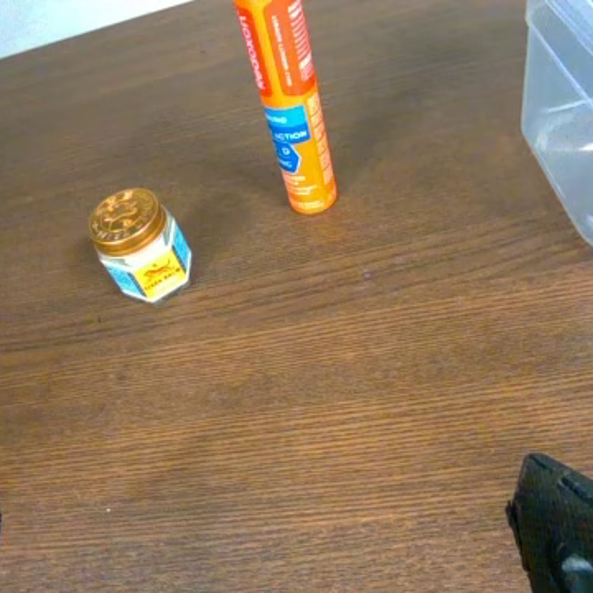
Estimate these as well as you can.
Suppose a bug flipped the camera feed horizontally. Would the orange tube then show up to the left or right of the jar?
left
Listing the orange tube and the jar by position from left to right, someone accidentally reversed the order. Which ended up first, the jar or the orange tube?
the orange tube
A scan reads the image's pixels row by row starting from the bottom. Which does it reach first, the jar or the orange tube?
the jar
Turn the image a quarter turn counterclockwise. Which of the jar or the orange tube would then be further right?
the jar
